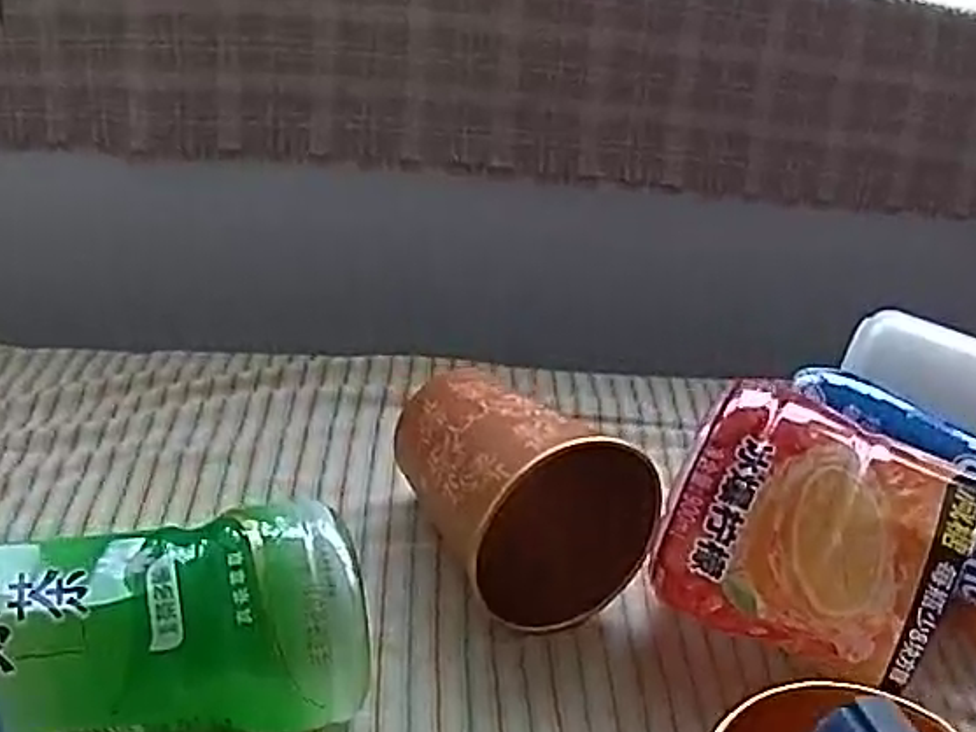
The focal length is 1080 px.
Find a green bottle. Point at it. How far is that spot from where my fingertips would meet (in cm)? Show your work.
Where the fingertips would meet: at (395, 687), depth ≈ 13.1 cm
Green bottle: at (232, 622), depth ≈ 27.3 cm
Forward = object depth - fingertip depth = 27.3 - 13.1 = 14.2 cm
Right of the fingertips ≈ -4.2 cm
Down from the fingertips ≈ 2.1 cm
Straight-line distance = √(forward² + right² + down²) = √(14.2² + (-4.2)² + 2.1²) = 15.0 cm
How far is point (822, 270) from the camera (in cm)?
60.0
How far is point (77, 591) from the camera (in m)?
0.274
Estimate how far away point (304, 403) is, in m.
0.466
